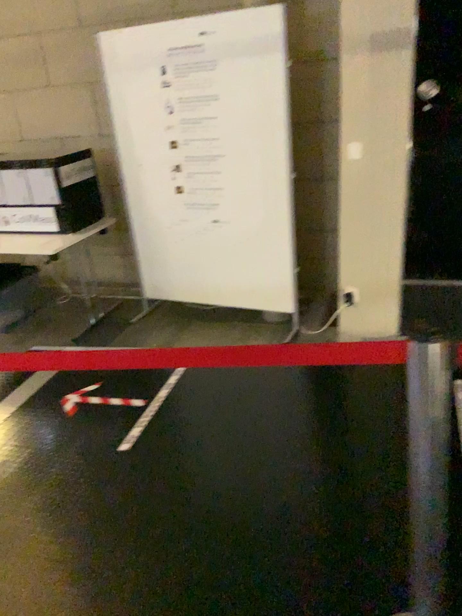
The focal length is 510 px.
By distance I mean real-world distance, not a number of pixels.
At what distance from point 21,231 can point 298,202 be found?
2010 millimetres

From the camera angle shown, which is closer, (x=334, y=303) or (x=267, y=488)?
(x=267, y=488)

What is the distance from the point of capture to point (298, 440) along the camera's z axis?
2.25 meters

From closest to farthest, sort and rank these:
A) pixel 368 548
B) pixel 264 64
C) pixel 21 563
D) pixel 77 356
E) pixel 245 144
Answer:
pixel 77 356, pixel 368 548, pixel 21 563, pixel 264 64, pixel 245 144

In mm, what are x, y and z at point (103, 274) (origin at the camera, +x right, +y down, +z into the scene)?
(-1128, -240, 4539)

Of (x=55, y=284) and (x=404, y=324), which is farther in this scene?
(x=55, y=284)

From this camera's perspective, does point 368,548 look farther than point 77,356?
Yes

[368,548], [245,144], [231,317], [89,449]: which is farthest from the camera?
[231,317]

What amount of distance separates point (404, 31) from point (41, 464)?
2596 millimetres

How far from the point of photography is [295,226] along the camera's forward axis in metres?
3.88

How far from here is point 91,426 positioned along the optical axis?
2578mm

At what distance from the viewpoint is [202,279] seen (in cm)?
357

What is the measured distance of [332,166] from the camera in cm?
273

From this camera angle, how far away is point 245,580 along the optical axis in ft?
5.39

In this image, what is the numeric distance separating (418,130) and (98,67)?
231 centimetres

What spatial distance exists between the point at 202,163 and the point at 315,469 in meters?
2.00

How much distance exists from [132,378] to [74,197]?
1599mm

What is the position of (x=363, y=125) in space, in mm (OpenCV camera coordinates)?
(670, -884, 2555)

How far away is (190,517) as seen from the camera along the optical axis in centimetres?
193

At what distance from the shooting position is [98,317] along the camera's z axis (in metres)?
4.00

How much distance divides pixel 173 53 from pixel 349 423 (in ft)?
7.55

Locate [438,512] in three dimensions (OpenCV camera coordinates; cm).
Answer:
(63, 64, 153)

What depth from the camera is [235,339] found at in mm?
3377
